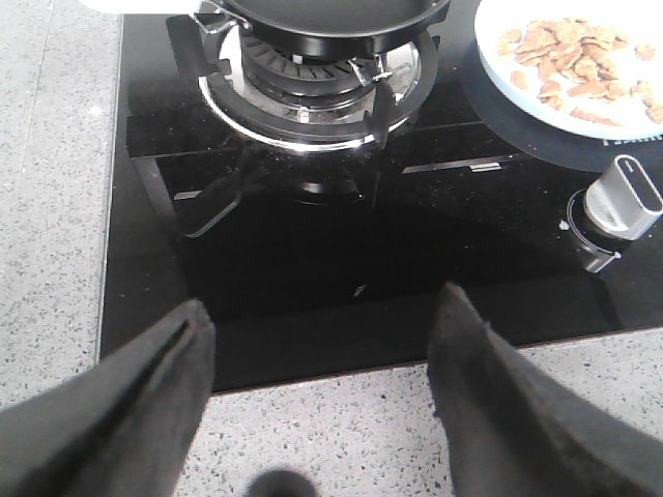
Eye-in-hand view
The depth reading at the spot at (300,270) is 12 inches.
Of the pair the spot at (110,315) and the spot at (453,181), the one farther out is the spot at (453,181).
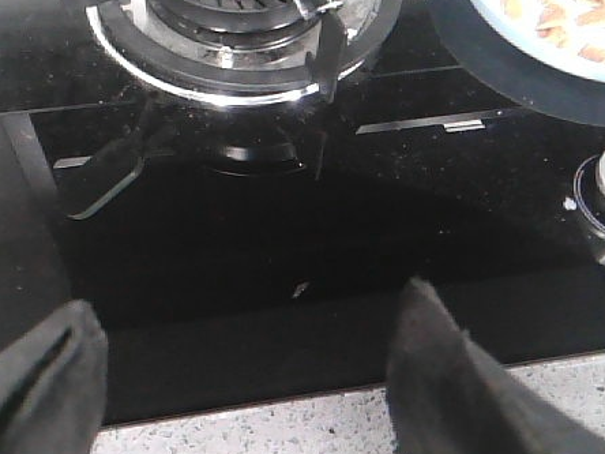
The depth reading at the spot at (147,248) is 12 inches.
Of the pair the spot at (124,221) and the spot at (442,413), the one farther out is the spot at (124,221).
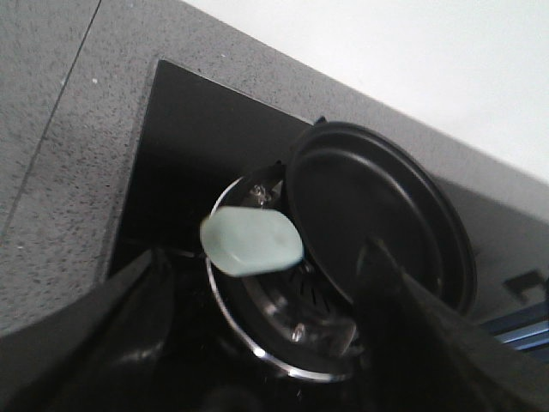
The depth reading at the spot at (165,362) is 10 inches.
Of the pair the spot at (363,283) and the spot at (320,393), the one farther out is the spot at (320,393).
